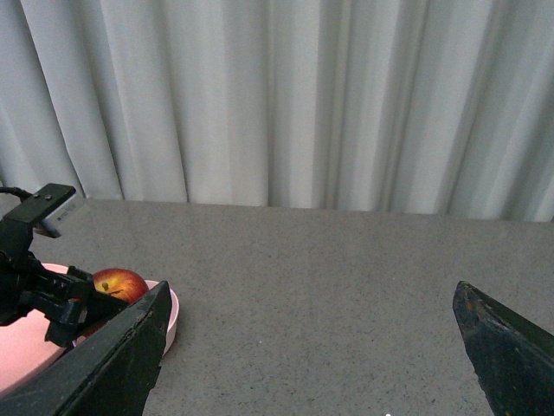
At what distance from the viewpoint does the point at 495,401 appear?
0.274 feet

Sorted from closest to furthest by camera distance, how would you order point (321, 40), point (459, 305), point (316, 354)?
point (459, 305)
point (316, 354)
point (321, 40)

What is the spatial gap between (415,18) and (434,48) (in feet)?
0.209

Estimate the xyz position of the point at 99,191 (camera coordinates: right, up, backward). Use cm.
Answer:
(-38.9, 4.6, -75.1)

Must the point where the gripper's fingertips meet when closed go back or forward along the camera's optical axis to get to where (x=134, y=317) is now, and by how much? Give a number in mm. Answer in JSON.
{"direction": "back", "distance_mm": 20}

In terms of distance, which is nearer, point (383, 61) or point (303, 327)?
point (303, 327)

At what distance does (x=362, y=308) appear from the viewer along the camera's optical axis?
0.486 m

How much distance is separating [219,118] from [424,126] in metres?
0.394

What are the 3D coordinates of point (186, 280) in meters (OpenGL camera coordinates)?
(-0.142, -0.106, -0.537)

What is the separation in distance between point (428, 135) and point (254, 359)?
1.698 ft

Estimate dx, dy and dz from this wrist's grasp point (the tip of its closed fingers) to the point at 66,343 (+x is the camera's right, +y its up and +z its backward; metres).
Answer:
(-0.204, -0.100, -0.217)

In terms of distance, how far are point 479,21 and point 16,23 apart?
75.9 cm

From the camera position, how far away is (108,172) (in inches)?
28.47

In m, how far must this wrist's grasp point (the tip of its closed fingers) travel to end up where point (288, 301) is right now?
0.412

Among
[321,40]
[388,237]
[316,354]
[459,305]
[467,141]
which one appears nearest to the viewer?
[459,305]

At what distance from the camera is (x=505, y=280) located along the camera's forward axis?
0.541 m

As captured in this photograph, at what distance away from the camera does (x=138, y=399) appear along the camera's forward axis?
0.082m

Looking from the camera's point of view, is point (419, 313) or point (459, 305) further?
point (419, 313)

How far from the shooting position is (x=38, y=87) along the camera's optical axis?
632 mm

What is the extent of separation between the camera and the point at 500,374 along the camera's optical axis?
8.2cm

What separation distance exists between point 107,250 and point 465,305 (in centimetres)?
62.5

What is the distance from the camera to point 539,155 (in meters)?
0.662

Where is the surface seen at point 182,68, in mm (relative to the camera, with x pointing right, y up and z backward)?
(-173, 260, -622)

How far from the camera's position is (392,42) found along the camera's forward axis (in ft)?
1.857

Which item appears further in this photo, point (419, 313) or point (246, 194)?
point (246, 194)

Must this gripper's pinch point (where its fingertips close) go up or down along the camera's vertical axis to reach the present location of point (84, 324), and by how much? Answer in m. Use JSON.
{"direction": "down", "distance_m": 0.085}

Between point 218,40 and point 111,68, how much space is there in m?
0.207
